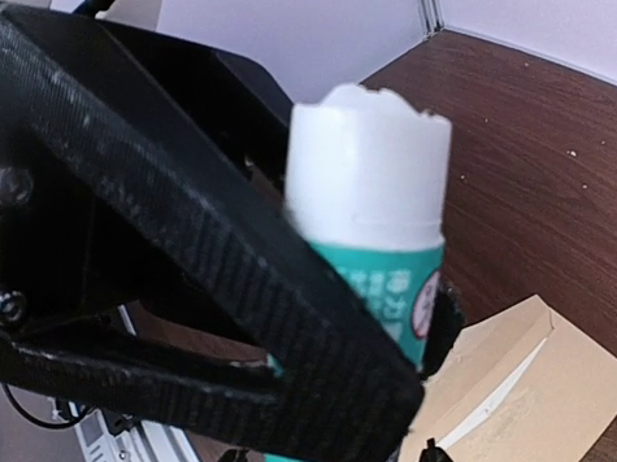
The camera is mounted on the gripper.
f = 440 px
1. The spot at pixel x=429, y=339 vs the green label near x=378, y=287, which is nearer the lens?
The green label near x=378, y=287 is nearer the lens.
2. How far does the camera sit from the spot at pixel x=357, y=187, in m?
About 0.050 meters.
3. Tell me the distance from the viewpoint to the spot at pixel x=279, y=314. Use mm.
Around 47 millimeters.
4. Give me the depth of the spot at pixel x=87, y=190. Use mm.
65 millimeters.
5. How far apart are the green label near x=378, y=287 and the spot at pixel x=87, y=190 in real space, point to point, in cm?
Just about 4.8 centimeters.
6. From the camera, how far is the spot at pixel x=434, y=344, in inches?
About 2.8 inches from the camera.
